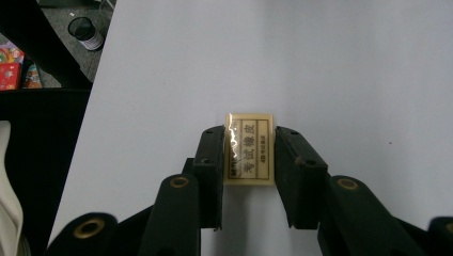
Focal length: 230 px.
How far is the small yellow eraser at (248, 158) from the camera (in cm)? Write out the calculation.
Real size: about 2.9 cm
Opposite edges: (248, 114), (248, 185)
Apparent size = 185 - 114 = 71 px
Depth = focal length * real size / apparent size = 230 * 2.9 / 71 = 9.4 cm
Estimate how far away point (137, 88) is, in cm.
13.2
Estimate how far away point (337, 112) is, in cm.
12.1
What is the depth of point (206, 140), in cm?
8.4
